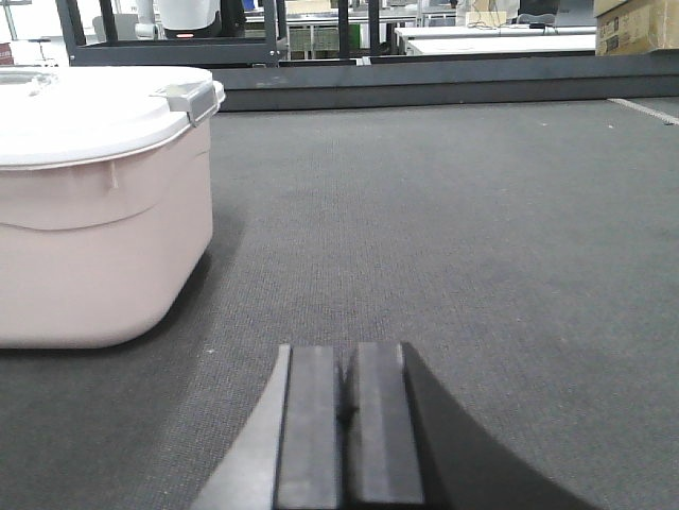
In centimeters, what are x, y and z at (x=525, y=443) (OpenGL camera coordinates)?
(9.6, -10.5, -27.1)

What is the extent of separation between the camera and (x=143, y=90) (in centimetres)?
39.9

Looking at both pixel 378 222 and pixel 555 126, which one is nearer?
pixel 378 222

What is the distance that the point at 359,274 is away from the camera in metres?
0.437

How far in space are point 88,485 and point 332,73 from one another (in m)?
0.893

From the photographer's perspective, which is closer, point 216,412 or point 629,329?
point 216,412

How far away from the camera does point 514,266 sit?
44.1 centimetres

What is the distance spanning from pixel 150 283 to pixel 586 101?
0.936 meters

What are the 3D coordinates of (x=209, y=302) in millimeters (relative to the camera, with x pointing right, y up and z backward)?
(-98, -50, -404)

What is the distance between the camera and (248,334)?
0.365 meters

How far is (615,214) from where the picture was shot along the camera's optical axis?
530 mm

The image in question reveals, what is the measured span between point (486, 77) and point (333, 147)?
409 millimetres

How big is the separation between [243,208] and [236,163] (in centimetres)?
17.9

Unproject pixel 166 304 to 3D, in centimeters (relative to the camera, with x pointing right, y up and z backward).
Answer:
(-11.8, -4.6, -36.4)

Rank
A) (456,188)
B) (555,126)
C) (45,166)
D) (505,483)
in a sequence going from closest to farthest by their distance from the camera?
(505,483)
(45,166)
(456,188)
(555,126)

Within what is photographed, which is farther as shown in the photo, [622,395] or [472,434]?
[622,395]

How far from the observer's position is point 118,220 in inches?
11.92

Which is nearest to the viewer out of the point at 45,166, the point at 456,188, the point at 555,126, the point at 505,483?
the point at 505,483

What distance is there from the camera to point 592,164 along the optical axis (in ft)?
2.209

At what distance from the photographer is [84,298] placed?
0.320 metres

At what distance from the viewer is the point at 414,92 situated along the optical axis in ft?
3.407

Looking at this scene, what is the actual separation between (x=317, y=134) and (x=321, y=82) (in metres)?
0.211

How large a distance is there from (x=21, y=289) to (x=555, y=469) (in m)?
0.307
